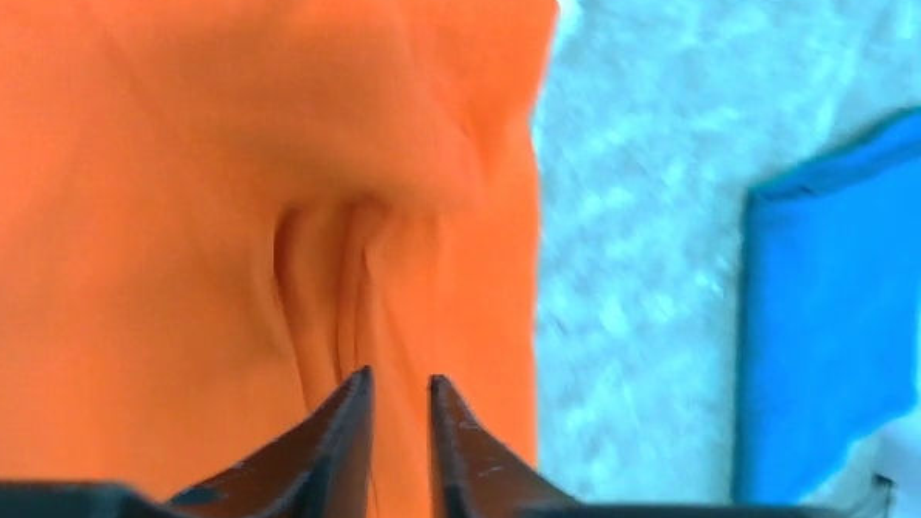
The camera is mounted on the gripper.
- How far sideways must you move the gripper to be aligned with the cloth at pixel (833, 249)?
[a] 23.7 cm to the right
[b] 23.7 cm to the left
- a
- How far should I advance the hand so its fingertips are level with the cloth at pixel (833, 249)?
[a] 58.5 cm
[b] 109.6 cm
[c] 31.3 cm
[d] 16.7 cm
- d
